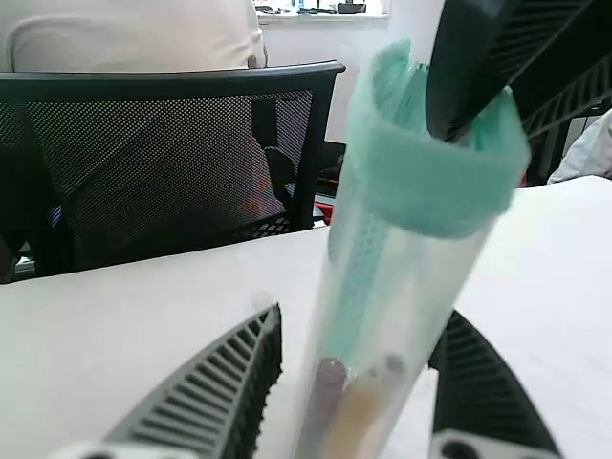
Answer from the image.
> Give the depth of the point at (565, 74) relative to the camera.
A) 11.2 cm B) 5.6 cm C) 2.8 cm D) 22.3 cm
A
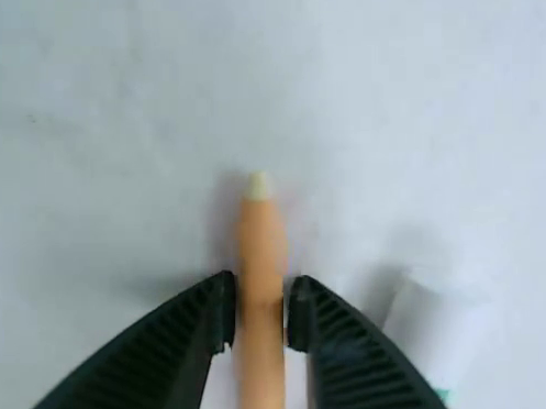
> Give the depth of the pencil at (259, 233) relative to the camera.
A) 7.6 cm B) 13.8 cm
B
